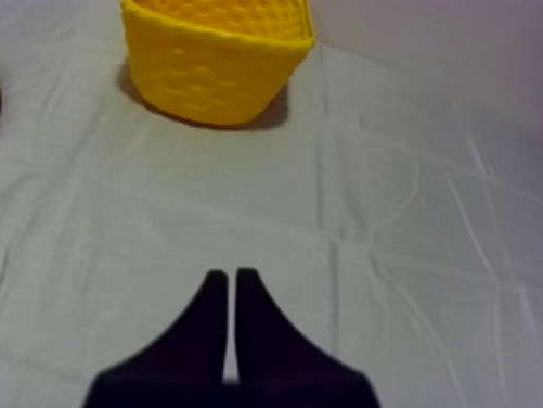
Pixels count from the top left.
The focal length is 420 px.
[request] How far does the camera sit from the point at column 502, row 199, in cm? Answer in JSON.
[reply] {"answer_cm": 50.3}
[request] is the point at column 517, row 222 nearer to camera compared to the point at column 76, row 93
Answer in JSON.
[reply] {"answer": false}
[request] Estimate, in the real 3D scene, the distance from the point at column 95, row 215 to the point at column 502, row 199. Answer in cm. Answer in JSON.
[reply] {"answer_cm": 48.6}
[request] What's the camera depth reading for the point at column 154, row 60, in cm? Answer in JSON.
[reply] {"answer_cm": 34.3}
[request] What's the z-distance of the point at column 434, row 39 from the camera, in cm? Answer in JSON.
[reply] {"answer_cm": 60.4}
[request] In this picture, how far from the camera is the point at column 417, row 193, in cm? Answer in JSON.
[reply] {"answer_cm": 44.3}
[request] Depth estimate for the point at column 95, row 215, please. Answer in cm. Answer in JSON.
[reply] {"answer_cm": 30.2}
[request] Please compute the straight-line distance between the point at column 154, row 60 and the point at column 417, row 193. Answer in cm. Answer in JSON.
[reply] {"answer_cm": 30.2}
